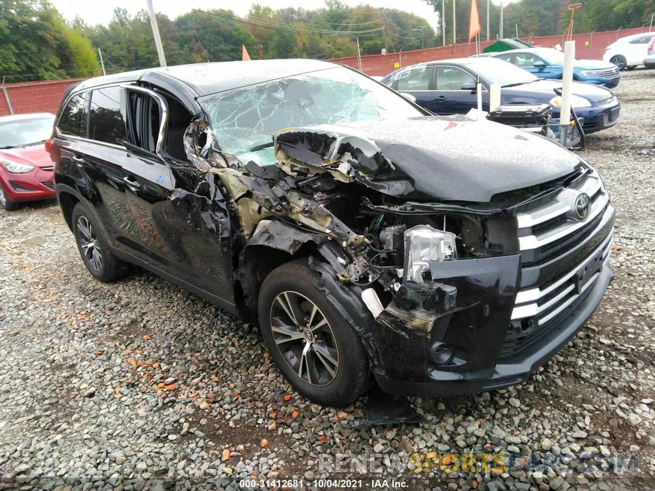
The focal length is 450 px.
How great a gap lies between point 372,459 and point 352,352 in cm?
55

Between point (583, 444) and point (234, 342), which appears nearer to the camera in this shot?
point (583, 444)

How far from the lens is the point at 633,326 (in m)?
3.02

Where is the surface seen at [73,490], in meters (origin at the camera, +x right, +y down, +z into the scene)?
(-1.29, 1.25, 2.30)

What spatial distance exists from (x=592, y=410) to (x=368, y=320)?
1333 mm

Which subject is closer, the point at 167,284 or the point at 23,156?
the point at 167,284

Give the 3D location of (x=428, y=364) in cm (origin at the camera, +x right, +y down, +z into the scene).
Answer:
(46, 54, 206)

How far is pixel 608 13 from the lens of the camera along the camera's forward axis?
152 feet

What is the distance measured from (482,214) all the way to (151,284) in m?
3.58

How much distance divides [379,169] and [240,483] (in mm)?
1697

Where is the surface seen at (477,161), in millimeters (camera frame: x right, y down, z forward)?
(736, -413, 2211)

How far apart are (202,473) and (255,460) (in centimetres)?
27

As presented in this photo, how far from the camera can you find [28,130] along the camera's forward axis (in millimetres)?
8617

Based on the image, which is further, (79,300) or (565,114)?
(565,114)

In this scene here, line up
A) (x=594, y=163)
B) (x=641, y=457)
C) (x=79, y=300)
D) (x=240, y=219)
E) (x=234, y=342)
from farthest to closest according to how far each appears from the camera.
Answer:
1. (x=594, y=163)
2. (x=79, y=300)
3. (x=234, y=342)
4. (x=240, y=219)
5. (x=641, y=457)

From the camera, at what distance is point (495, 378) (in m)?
2.06

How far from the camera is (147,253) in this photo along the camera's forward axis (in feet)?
12.0

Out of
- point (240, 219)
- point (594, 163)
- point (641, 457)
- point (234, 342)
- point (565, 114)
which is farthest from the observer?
point (594, 163)

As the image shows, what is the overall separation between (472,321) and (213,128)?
206cm

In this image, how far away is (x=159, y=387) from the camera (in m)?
2.99

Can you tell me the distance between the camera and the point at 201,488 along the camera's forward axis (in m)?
2.22

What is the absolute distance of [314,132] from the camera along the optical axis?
2.49 m

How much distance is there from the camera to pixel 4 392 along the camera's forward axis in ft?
10.3
